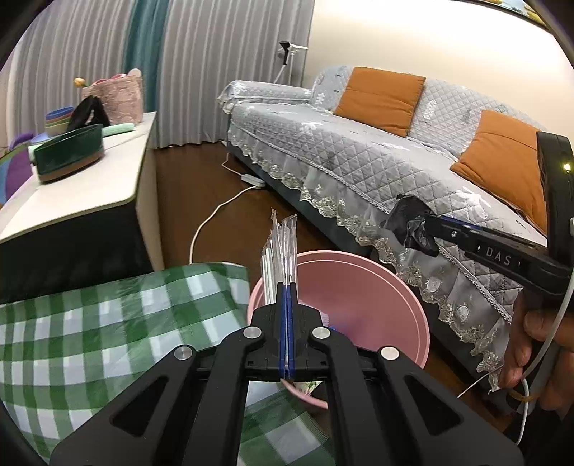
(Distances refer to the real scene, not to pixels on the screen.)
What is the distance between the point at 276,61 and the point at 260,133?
1341mm

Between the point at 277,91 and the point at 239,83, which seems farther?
the point at 277,91

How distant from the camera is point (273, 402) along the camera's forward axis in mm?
137

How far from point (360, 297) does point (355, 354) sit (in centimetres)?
33.5

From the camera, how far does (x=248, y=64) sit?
5.268 feet

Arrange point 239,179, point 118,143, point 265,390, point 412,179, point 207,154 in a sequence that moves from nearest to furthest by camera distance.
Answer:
point 265,390 → point 118,143 → point 412,179 → point 239,179 → point 207,154

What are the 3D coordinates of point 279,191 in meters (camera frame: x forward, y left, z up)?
(1.008, 0.037, 0.196)

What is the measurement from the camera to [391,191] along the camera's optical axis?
0.502m

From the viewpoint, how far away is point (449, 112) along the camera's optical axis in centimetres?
77.1

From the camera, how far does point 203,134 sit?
1831 millimetres

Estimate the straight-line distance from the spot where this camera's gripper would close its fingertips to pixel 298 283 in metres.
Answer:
0.240

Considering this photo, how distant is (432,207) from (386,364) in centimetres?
46.7

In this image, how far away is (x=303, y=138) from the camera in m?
0.752

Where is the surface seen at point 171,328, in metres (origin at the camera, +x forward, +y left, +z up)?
(0.177, 0.111, -0.091)

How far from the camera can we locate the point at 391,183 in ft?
1.634

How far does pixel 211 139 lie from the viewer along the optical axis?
190.4 cm

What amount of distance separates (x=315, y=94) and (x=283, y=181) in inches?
45.03

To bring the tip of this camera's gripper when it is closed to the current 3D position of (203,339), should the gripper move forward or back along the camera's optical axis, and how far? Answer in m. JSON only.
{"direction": "forward", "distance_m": 0.045}

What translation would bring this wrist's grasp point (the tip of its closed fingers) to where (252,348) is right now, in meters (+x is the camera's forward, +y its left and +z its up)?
(-0.058, 0.013, -0.007)

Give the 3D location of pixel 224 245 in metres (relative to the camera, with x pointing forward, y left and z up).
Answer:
(0.757, 0.221, -0.042)

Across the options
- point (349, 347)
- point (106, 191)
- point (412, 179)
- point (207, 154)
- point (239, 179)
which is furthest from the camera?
point (207, 154)

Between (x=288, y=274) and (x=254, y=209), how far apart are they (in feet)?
2.856

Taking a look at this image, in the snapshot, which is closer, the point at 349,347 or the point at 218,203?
the point at 349,347

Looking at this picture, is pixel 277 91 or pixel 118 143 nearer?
pixel 118 143

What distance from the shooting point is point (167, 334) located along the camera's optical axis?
17.0 cm

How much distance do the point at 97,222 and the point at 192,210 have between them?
0.803 metres

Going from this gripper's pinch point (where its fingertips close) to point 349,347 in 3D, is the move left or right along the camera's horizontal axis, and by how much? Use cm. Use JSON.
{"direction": "right", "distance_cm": 2.3}
